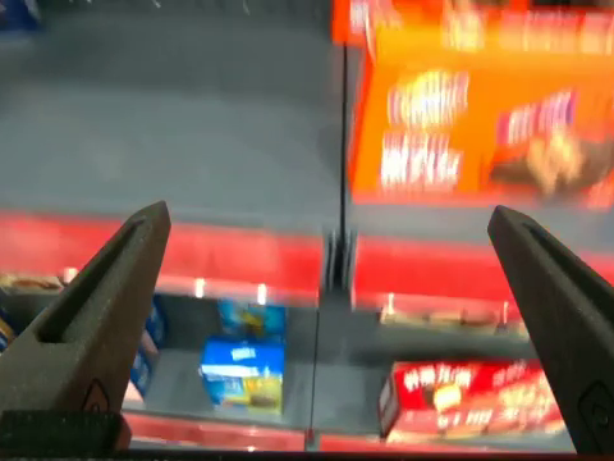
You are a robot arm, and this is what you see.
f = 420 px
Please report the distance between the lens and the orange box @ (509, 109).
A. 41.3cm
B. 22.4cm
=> B.
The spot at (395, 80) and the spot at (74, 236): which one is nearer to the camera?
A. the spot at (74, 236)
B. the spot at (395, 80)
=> B.
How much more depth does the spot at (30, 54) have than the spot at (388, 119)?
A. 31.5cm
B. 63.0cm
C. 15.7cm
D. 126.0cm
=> C.
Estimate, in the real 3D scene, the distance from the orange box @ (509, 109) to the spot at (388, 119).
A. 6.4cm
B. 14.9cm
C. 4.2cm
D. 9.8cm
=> A.
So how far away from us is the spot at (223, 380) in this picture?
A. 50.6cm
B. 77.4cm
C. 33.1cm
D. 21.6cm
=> A.
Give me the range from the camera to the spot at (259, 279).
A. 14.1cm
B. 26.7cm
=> B.
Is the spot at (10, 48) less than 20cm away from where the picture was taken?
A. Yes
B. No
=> B.
